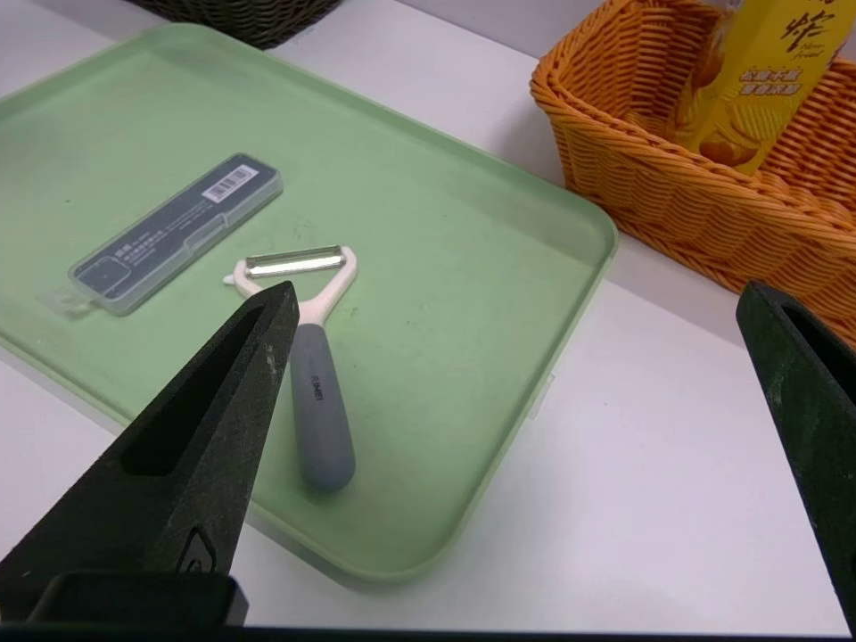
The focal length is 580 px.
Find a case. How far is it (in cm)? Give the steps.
Pixel: (176, 232)
Endpoints: (87, 298), (274, 169)
Size in the image = √((274 − 87)² + (298 − 169)²) = 227 px
Physical size ≈ 12.5 cm
Depth = focal length × physical size / size in the image = 580 × 12.5 / 227 = 31.9 cm
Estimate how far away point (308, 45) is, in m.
0.471
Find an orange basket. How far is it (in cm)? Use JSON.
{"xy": [782, 232], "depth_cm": 29.2}
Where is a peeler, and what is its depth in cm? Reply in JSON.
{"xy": [319, 356], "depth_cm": 27.3}
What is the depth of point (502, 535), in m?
0.255
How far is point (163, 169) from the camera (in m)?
0.358
